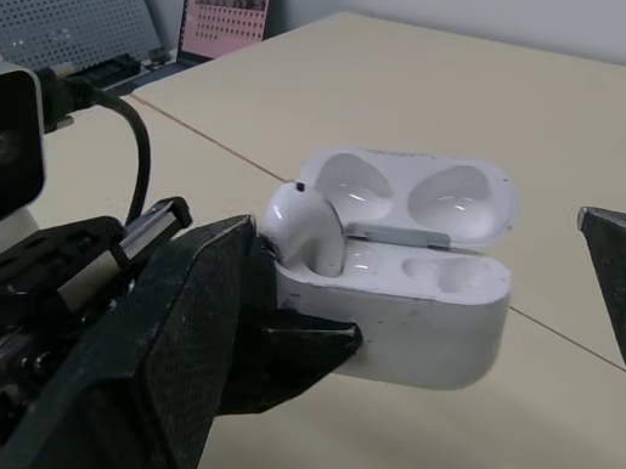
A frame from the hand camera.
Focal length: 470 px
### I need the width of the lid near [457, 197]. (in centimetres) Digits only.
1.9

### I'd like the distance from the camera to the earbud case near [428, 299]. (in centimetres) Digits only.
10.0

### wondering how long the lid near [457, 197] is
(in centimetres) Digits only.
5.2

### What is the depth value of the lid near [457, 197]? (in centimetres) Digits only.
12.1

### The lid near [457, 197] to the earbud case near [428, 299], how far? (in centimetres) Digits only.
3.1

